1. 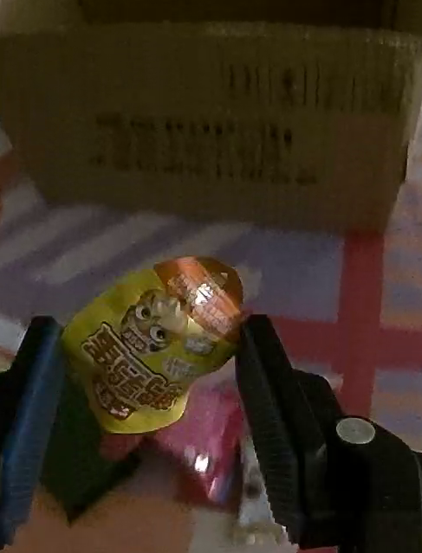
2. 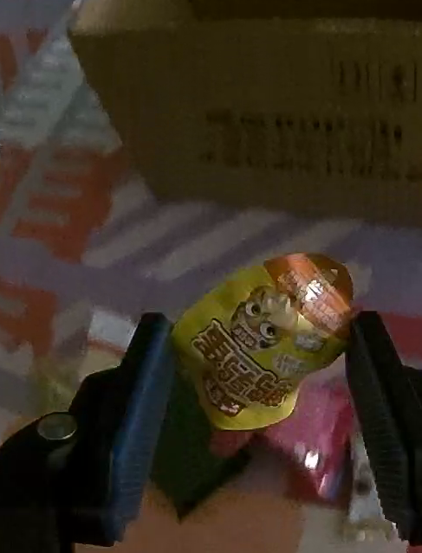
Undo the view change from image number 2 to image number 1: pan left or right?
left

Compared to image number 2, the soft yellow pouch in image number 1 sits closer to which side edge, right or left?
left

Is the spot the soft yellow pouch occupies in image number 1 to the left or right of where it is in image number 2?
left

